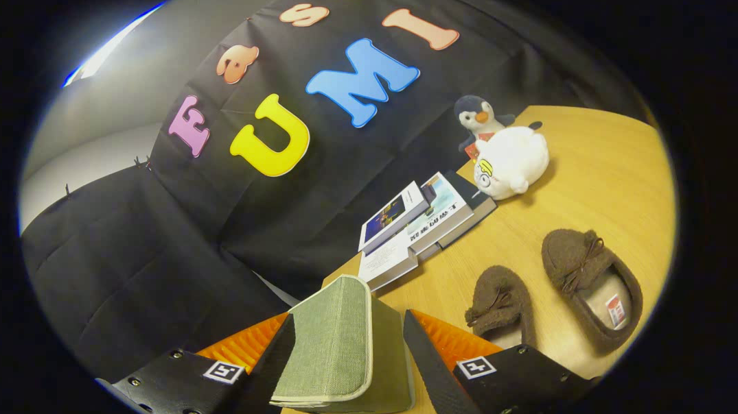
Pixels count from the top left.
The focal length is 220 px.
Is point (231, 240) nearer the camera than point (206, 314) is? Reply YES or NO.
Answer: NO
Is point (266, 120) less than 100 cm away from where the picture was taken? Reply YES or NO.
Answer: YES
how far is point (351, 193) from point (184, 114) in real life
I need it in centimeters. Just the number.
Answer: 97.0
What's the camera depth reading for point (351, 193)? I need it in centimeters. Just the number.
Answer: 88.6
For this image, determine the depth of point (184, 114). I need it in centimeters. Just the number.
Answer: 73.9
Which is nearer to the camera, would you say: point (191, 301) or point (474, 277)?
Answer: point (474, 277)
